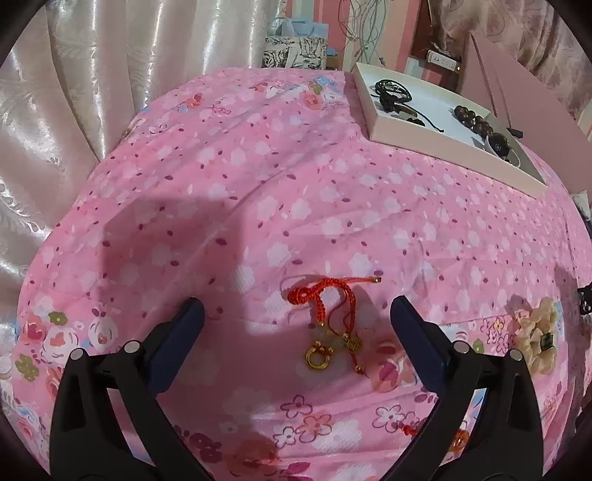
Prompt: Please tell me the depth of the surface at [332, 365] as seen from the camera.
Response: 10.7 cm

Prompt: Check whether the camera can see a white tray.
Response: Yes

